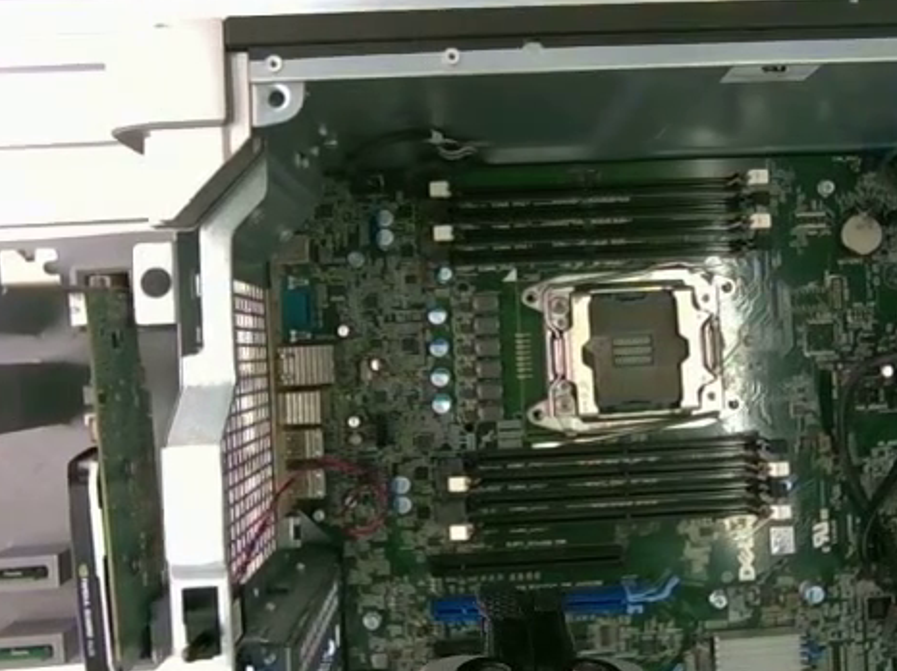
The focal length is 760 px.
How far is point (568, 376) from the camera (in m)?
0.36
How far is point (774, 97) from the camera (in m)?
0.28
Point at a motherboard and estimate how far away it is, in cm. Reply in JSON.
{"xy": [558, 376], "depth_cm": 35.7}
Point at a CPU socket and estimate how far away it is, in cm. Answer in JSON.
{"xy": [631, 334], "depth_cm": 36.0}
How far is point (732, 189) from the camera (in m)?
0.36
